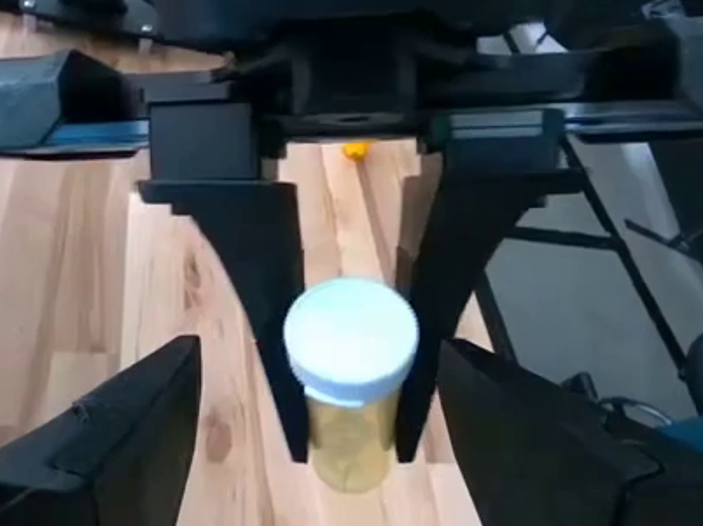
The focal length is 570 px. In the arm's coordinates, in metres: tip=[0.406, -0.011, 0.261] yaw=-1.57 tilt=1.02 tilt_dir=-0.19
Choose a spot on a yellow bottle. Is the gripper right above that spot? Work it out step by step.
Yellow bottle: pixel (350, 390)
Going straight down, the gripper lands at: (332, 365)
Gap right in the image ≈ 0.003 m
Gap up in the image ≈ -0.005 m
Image right, in the arm's axes = (cos(yaw), sin(yaw)) = (cos(-1.57), sin(-1.57)) = (0.001, -1.000)
Image up, in the arm's axes = (-sin(yaw), cos(yaw)) = (1.000, 0.001)
Move = gap right × image right + gap up × image up = 0.003 × (0.001, -1.000) + (-0.005) × (1.000, 0.001) = (-0.005, -0.003) m
Goal = tip + move = (0.406, -0.011) + (-0.005, -0.003) = (0.401, -0.014) m
Distance to move = √((-0.005)² + (-0.003)²) = 0.006 m
Lined up (within 0.02 m)? 0.006 < 0.02, so yes
